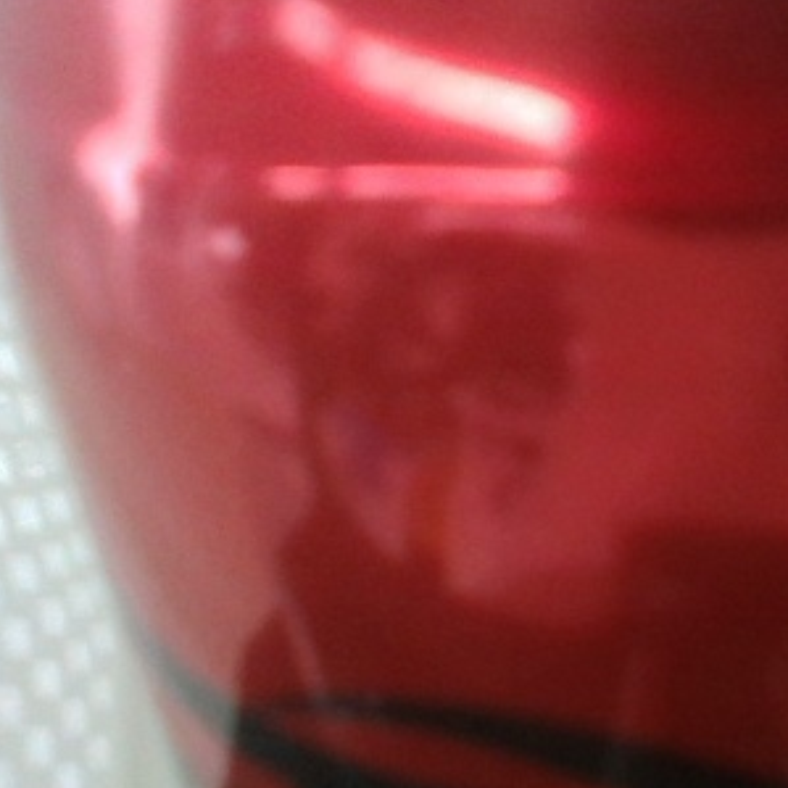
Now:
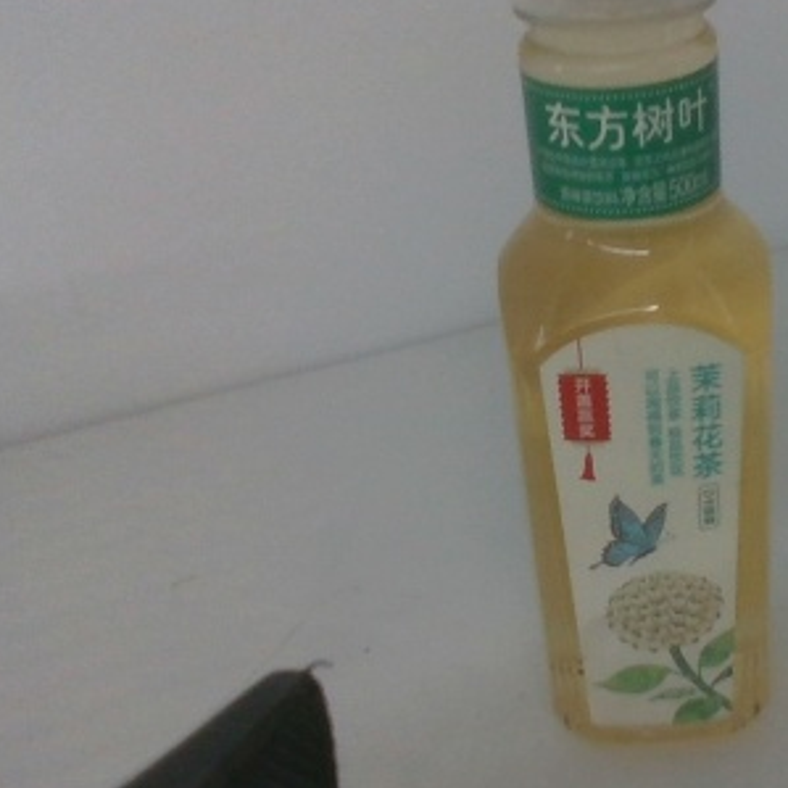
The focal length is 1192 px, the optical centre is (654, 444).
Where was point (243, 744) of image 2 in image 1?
on the gripper
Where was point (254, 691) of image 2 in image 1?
on the gripper
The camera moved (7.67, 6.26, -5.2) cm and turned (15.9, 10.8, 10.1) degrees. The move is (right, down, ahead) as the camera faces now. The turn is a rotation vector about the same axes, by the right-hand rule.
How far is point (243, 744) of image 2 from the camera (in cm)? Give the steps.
Match in image 1: it moves with the camera, so can't triangulate
Depth by eye ≈ 9.9 cm
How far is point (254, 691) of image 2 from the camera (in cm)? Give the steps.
Match in image 1: it moves with the camera, so can't triangulate
Depth by eye ≈ 11.1 cm
